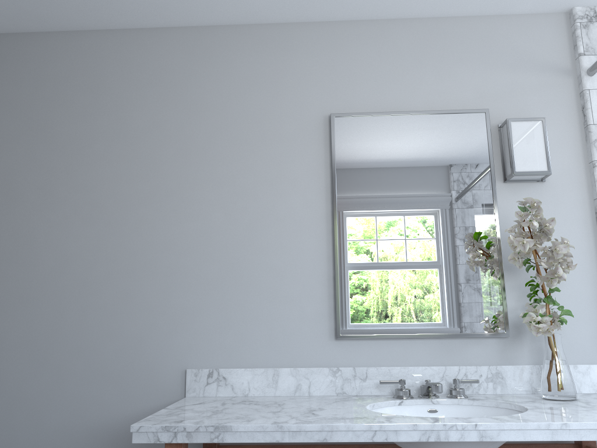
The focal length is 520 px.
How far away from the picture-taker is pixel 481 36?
7.77ft

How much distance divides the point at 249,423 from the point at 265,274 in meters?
0.80

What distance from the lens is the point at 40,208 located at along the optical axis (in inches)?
90.3

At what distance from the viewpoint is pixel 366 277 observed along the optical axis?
7.04 ft

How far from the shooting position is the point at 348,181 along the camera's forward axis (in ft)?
7.32

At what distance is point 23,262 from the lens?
7.38 ft

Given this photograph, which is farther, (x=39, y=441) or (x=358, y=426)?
(x=39, y=441)

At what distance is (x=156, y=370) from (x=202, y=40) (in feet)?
4.92

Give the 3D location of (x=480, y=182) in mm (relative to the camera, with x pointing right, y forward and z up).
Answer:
(775, 2205, 175)

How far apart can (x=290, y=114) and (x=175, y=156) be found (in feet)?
1.80

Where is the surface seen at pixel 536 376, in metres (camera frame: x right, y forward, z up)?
(0.94, 2.05, -0.60)

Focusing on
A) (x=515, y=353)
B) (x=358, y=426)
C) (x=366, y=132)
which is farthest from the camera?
(x=366, y=132)

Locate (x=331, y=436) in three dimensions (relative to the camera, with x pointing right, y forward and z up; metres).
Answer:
(0.09, 1.46, -0.60)

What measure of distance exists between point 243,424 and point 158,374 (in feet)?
2.56

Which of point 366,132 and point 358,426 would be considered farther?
point 366,132

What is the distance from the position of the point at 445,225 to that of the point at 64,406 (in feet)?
5.73

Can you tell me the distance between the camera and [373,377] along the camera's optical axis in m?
2.07

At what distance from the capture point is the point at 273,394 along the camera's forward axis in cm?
208

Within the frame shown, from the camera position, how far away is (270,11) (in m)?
2.34

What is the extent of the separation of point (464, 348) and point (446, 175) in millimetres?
725

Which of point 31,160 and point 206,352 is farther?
point 31,160

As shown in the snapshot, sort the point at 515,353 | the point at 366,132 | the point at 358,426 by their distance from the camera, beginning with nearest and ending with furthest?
the point at 358,426, the point at 515,353, the point at 366,132

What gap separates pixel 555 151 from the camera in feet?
7.37
